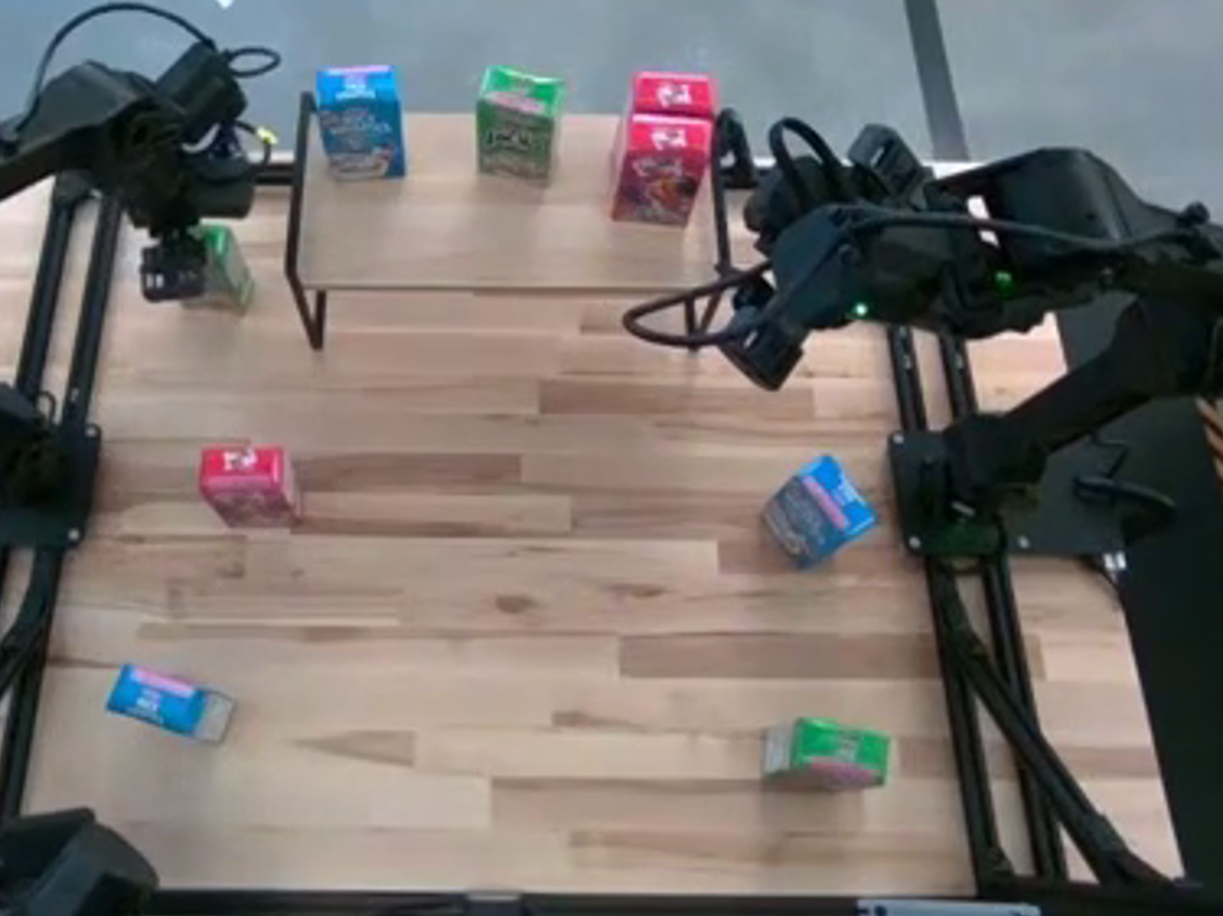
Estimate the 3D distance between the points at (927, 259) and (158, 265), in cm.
66.0
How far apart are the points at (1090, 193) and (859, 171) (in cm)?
16.7
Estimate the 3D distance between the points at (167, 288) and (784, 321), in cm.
55.0
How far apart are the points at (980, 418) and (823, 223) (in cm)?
46.0
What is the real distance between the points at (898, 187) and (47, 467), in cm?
76.3
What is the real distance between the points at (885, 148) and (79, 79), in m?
0.583
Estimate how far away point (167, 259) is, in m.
0.942
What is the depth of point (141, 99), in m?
0.795
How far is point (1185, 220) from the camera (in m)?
0.572
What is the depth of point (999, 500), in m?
0.903
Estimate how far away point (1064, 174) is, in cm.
51.7
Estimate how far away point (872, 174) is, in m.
0.656
